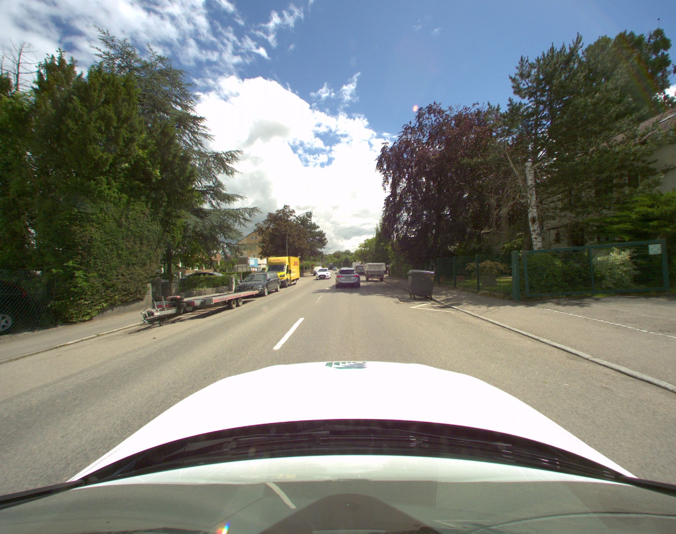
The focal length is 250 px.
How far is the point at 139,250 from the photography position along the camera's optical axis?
33.6 ft

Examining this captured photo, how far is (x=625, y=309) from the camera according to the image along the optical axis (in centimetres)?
639

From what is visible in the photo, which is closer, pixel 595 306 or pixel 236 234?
pixel 595 306

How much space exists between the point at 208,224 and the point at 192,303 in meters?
6.81

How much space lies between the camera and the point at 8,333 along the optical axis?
7.24m

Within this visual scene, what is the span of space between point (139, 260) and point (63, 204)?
2807mm

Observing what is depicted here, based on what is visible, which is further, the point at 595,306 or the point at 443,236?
the point at 443,236

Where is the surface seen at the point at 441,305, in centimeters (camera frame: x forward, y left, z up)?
(971, -381, -151)

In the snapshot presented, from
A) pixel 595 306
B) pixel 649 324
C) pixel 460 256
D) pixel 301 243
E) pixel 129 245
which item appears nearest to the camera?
pixel 649 324

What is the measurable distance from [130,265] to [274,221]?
113ft

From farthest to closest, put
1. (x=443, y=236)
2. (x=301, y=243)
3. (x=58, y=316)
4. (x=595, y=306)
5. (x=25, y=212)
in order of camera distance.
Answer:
(x=301, y=243), (x=443, y=236), (x=58, y=316), (x=25, y=212), (x=595, y=306)

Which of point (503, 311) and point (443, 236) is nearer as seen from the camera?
point (503, 311)

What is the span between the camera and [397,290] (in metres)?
15.5

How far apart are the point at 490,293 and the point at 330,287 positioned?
10.5 meters

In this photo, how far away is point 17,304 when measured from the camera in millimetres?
6953

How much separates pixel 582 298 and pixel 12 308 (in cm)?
1730

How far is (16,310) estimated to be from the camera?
298 inches

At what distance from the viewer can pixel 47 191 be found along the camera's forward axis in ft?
26.8

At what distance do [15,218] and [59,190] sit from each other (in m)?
2.13

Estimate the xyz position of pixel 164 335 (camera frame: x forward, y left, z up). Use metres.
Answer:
(6.32, 4.46, -1.72)

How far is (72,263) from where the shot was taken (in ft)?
26.1

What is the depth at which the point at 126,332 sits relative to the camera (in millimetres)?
7074

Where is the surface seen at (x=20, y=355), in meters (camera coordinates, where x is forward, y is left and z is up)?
(5.24, 6.67, -1.84)
